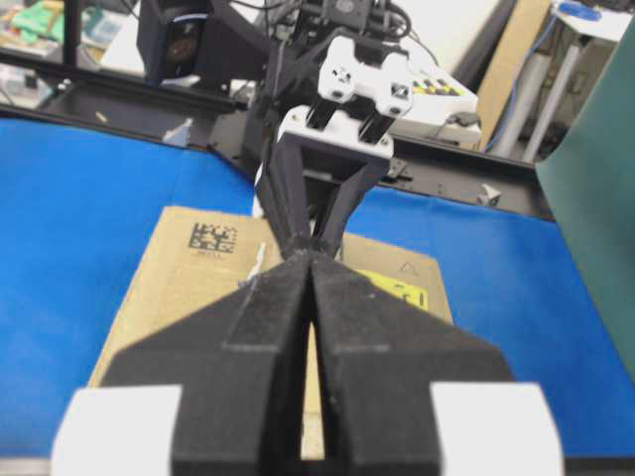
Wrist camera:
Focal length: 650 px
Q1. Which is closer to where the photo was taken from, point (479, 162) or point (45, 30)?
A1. point (479, 162)

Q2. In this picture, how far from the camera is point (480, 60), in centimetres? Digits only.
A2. 257

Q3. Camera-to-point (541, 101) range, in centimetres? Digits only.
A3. 273

